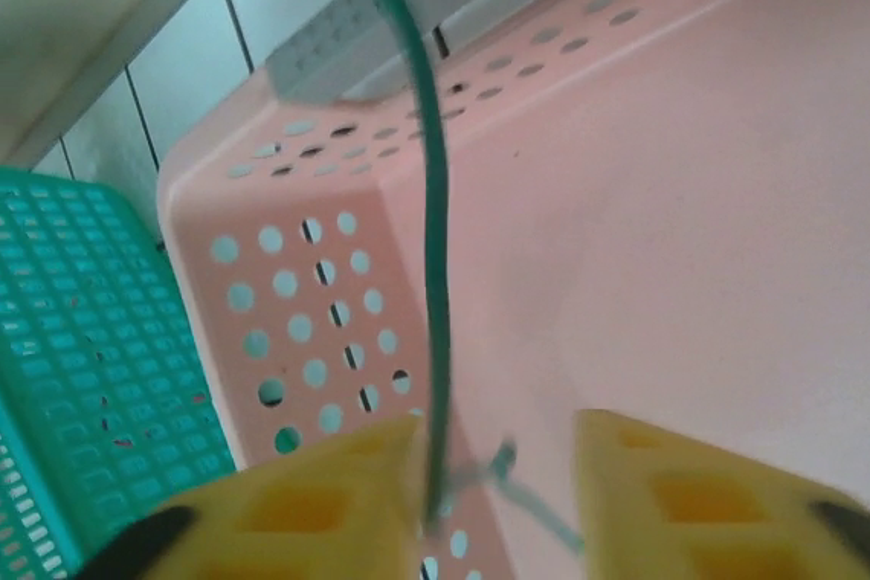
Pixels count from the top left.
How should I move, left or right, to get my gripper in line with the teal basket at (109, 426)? left
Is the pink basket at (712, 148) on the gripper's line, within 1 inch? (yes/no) no
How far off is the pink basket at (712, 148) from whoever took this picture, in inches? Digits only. 6
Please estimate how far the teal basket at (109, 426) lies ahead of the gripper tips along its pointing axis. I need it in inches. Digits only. 4
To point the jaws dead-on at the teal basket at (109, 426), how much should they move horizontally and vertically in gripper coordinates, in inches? 6 to the left and 4 down
